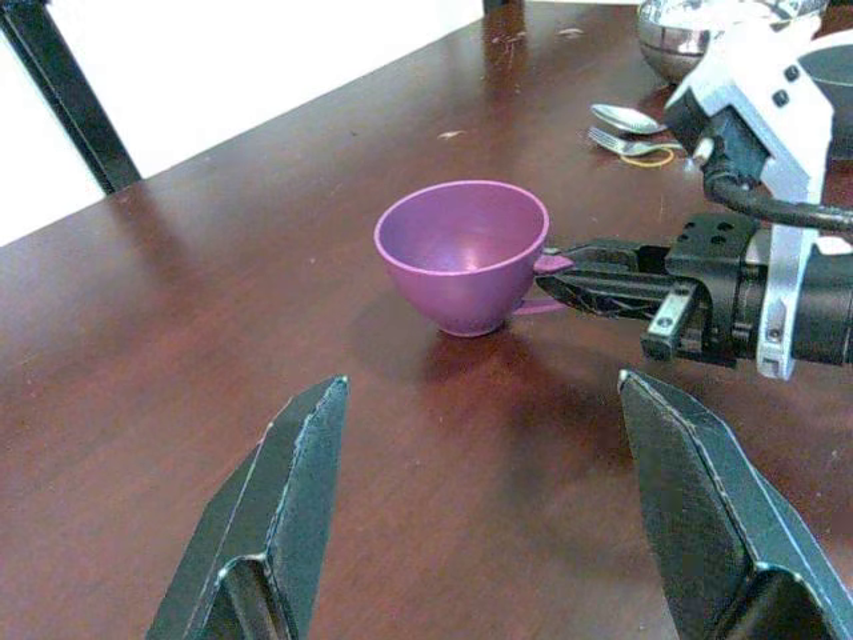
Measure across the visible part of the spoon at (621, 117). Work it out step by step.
True size ≈ 7.2 cm
Edge pixels: (590, 107), (661, 131)
Apparent size = sqrt((661 - 590)^2 + (131 - 107)^2) = 75 px
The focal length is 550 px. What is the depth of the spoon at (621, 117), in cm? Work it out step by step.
Depth = focal length * true size / apparent size = 550 * 7.2 / 75 = 52.8 cm
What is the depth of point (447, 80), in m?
0.72
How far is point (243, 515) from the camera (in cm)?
7.1
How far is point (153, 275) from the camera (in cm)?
47.5
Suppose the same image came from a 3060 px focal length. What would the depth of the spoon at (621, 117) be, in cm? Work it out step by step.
Depth = focal length * true size / apparent size = 3060 * 7.2 / 75 = 293.8 cm
